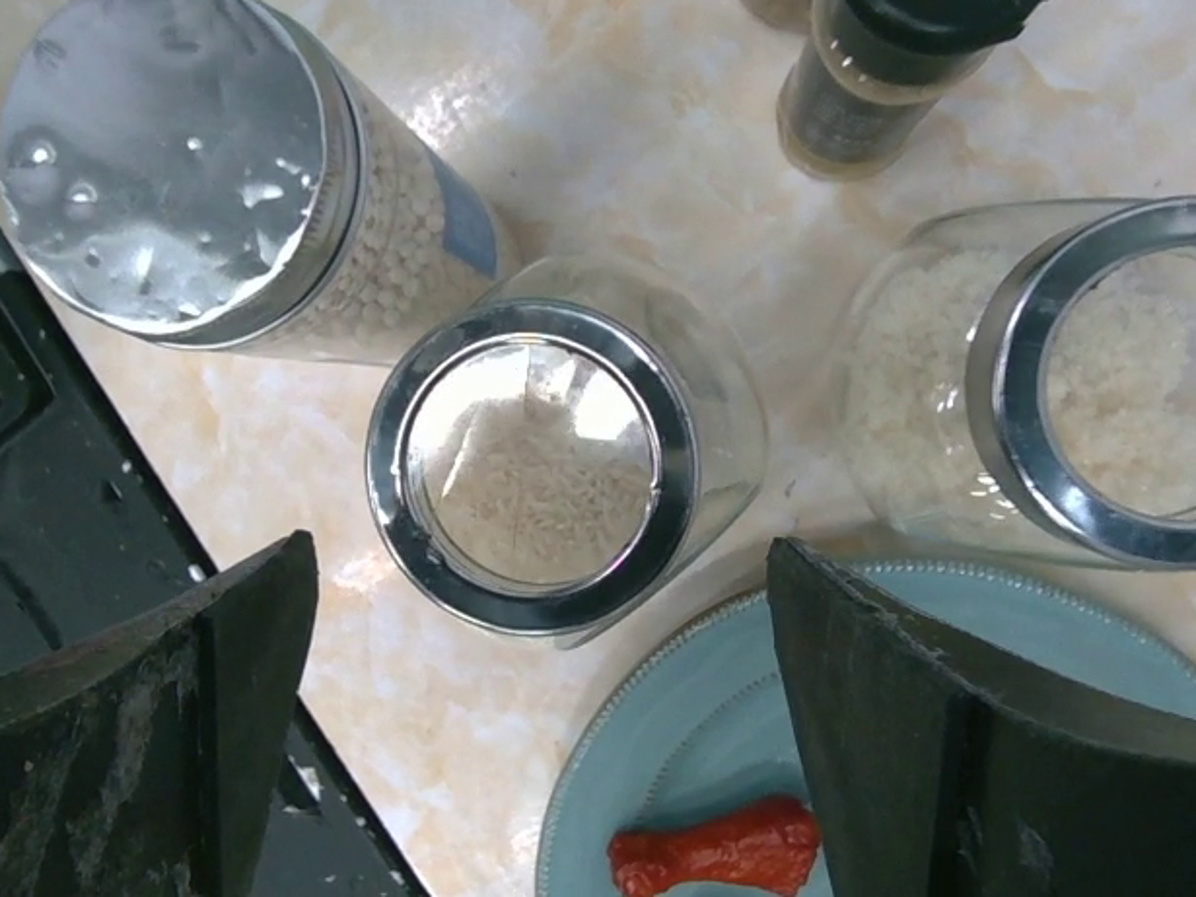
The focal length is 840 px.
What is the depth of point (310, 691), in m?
0.289
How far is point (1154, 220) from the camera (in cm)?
14.9
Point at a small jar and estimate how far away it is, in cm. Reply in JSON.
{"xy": [244, 220], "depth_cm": 12.6}
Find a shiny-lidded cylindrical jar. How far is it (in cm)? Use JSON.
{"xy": [1109, 401], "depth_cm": 15.8}
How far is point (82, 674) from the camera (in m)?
0.085
